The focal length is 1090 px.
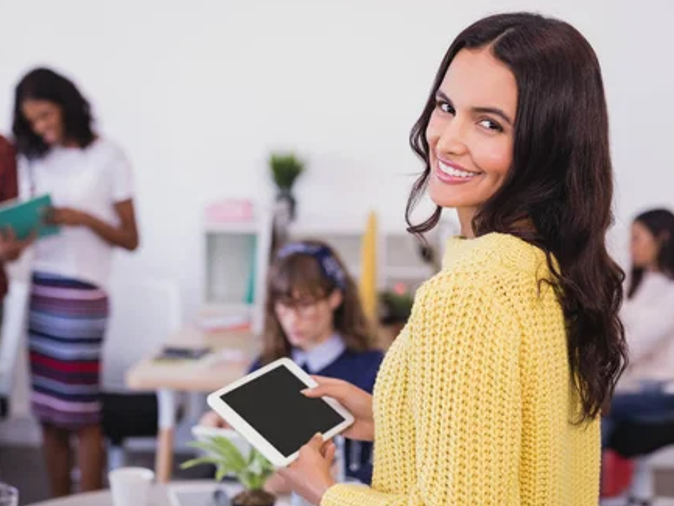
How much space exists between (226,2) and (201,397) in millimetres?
1642

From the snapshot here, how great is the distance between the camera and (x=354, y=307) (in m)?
2.83

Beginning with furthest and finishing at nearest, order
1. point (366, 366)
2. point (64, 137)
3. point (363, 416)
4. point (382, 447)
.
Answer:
point (64, 137), point (366, 366), point (363, 416), point (382, 447)

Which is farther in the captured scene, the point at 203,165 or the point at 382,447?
the point at 203,165

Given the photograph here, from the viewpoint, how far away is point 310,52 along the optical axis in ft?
15.0

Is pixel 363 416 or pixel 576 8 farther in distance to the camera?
pixel 576 8

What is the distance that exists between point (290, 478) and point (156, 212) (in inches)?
135

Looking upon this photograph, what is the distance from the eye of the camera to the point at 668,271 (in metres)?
3.84

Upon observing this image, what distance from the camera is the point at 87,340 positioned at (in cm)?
340

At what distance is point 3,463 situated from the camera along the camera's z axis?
4446 millimetres

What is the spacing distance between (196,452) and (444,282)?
3536mm

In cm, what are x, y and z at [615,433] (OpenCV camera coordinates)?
(93, 60, 367)

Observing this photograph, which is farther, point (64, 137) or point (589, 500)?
point (64, 137)

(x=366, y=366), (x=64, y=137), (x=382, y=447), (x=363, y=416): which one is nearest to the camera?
(x=382, y=447)

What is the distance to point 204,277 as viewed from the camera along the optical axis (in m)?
4.17

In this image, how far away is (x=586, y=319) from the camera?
1236 millimetres

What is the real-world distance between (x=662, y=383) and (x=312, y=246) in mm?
1491

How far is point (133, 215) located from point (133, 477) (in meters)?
1.65

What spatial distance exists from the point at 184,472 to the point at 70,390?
112 cm

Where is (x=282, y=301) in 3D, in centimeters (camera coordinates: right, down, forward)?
(-14, 12, 277)

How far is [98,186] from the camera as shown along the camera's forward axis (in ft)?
11.2

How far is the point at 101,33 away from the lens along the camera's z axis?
4543 millimetres

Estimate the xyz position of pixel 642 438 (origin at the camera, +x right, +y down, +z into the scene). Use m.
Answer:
(1.01, 0.61, 3.63)
